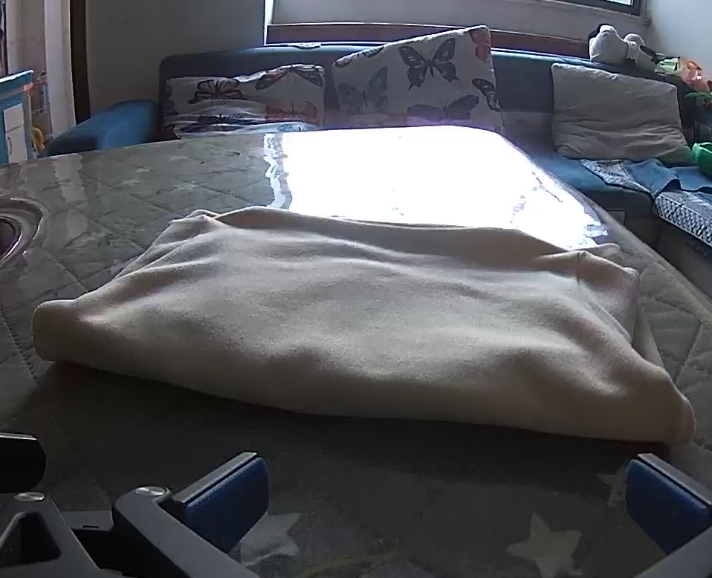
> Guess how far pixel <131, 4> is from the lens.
The estimated depth of pixel <131, 4> from the camera is 6.4 ft.
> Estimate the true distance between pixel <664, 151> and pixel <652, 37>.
A string stretched from pixel <664, 151> to pixel <652, 37> would measure 4.1 ft.
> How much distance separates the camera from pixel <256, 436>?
Pixel <256, 436> sits 0.6 ft from the camera.
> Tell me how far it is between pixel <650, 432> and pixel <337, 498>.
Pixel <337, 498> lies at a distance from pixel <650, 432> of about 0.4 ft.
